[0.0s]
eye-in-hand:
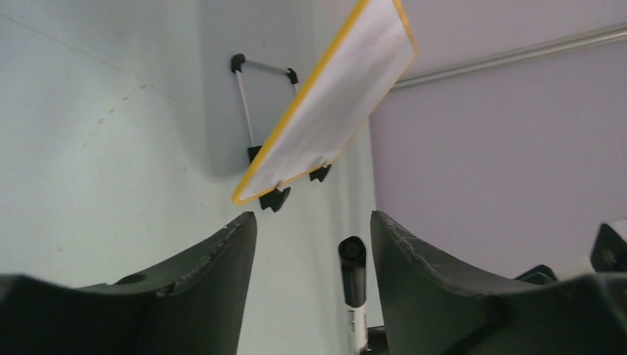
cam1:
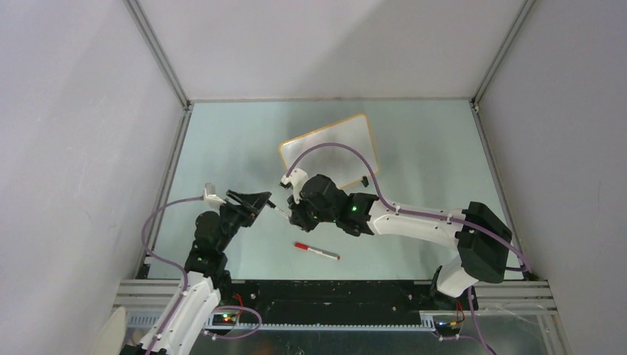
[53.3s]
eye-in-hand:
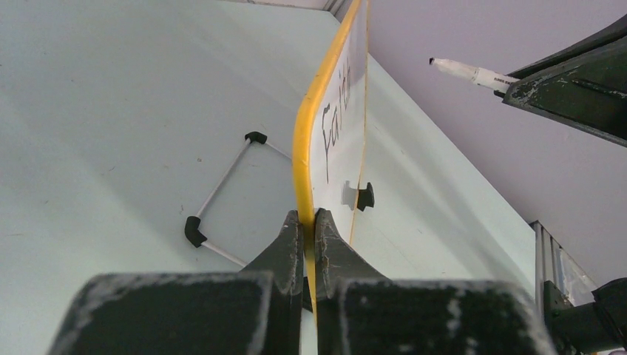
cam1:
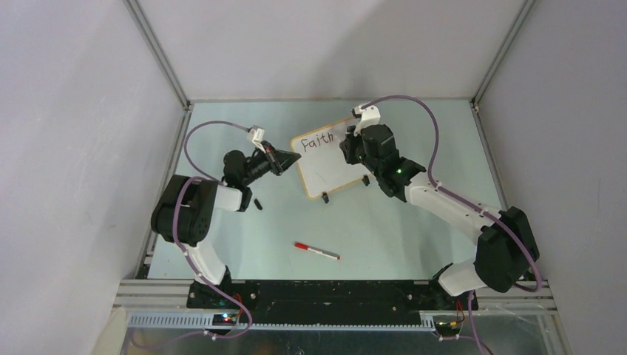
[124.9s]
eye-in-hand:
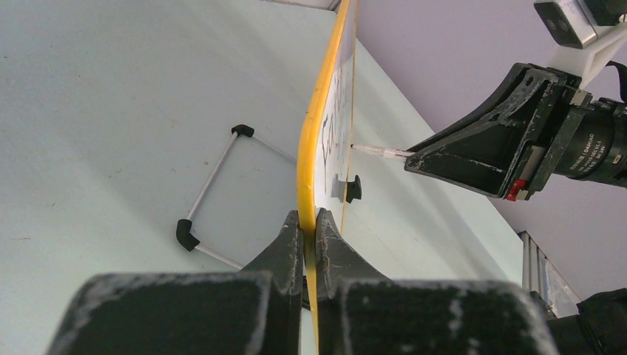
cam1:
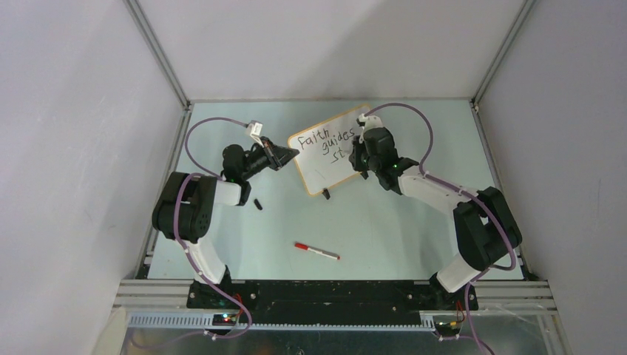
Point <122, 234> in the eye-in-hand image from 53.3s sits 23.5 cm from the camera.
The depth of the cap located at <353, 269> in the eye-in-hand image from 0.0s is 13.8 cm.
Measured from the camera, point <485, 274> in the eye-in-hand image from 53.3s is 48.6 cm away.
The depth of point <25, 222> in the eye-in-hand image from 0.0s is 15.8 cm.
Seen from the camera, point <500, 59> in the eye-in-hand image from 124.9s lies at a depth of 66.1 cm.
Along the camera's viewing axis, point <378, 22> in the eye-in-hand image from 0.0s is 24.5 cm out.
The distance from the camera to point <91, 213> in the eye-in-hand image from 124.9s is 22.3 cm.
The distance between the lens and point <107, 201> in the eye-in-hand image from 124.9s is 23.3 cm.
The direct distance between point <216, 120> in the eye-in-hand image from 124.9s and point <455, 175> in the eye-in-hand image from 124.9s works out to 24.6 cm.
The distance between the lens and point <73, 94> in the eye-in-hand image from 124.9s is 26.0 cm.
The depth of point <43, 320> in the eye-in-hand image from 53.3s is 18.4 cm.
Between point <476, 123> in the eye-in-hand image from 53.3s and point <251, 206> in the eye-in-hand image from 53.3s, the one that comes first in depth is point <251, 206> in the eye-in-hand image from 53.3s.
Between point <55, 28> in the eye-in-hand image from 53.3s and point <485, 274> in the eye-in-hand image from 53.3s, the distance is 61.8 cm.
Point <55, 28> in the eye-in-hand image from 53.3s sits 30.5 cm from the camera.
